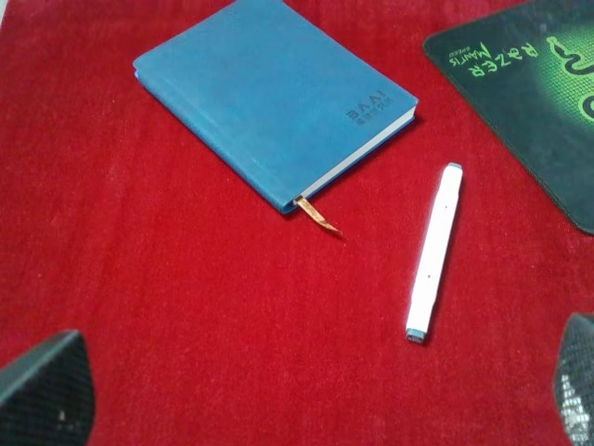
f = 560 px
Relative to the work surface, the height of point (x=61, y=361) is 0.26 meters.
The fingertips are 0.24 meters off the work surface.
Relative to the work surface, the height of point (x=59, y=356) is 0.26 meters.
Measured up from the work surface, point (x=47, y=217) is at 0.00 meters.
